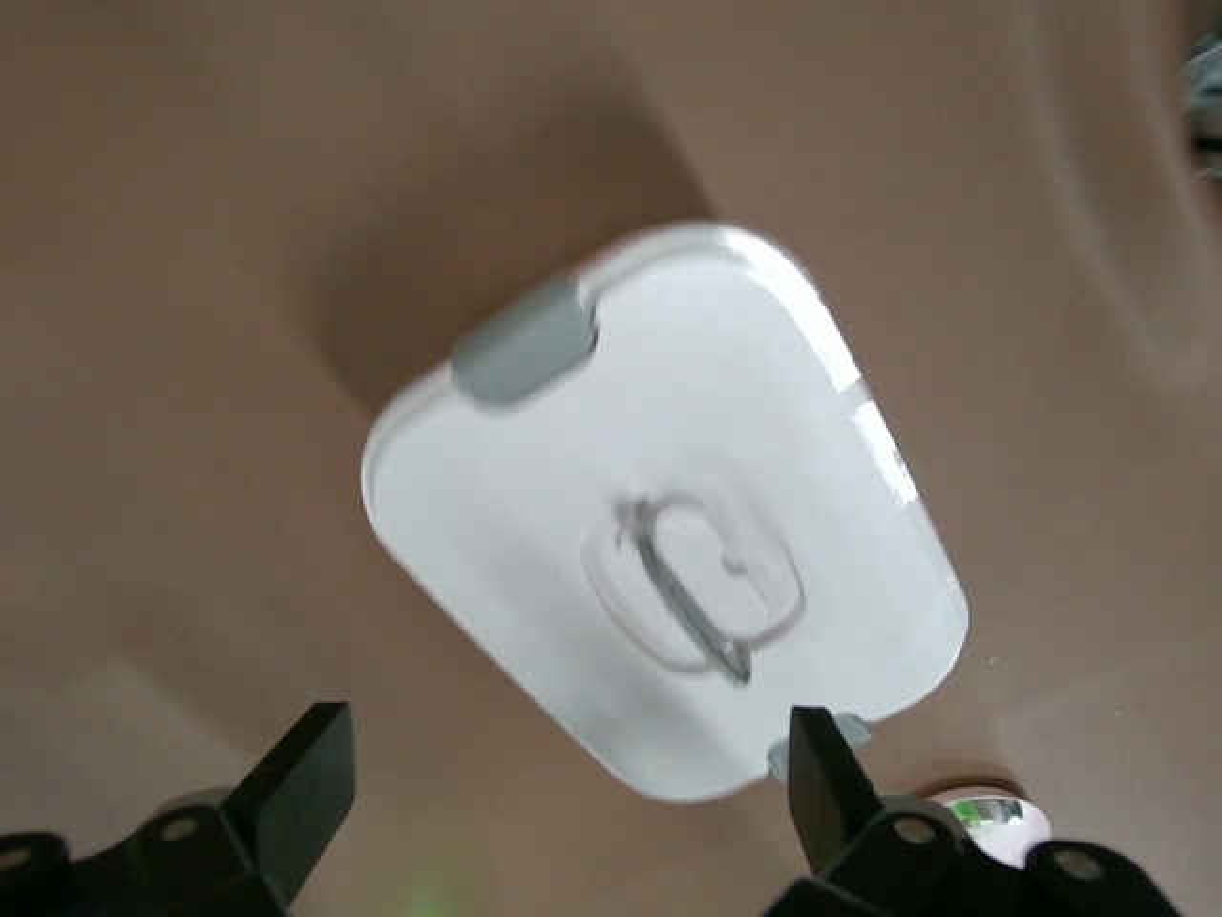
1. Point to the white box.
(478,497)
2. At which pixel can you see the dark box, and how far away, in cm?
not in this picture
